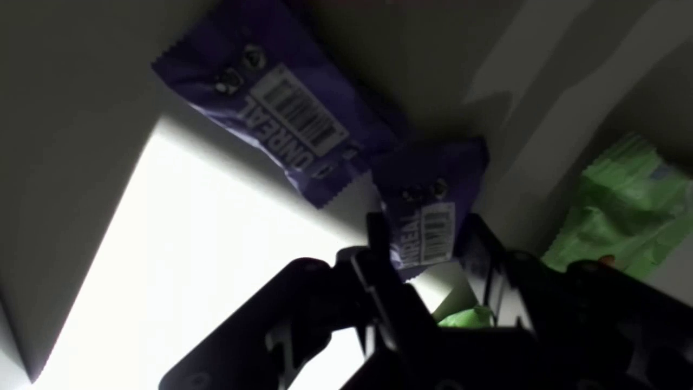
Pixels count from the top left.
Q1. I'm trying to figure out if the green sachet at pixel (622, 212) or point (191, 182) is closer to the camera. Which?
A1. point (191, 182)

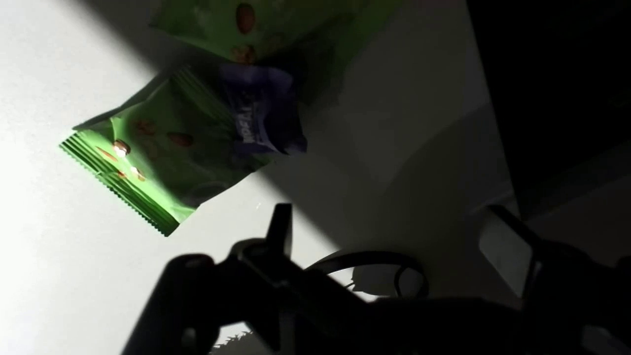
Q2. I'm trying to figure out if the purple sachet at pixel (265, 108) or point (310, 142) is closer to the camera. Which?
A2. the purple sachet at pixel (265, 108)

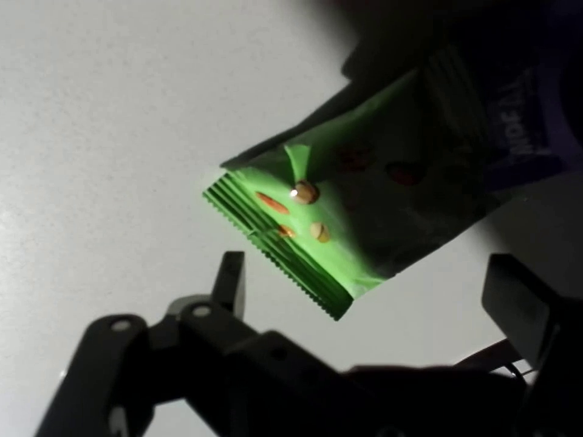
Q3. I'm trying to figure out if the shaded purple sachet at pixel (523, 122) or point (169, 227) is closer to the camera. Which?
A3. the shaded purple sachet at pixel (523, 122)

